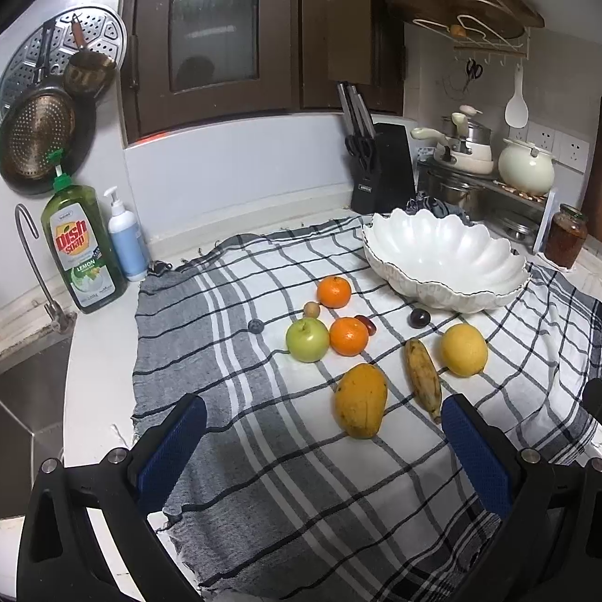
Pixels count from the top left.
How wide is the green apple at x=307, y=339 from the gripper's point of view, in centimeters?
4.7 centimeters, roughly.
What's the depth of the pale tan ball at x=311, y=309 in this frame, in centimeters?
Maybe 37.4 centimeters.
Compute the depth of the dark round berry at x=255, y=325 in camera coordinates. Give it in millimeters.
It's about 358 millimeters away.
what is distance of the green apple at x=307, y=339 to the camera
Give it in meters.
I'd estimate 0.303 meters.
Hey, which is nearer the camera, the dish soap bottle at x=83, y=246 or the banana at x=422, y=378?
That would be the banana.
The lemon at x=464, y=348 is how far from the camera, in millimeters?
It's roughly 281 millimeters from the lens.
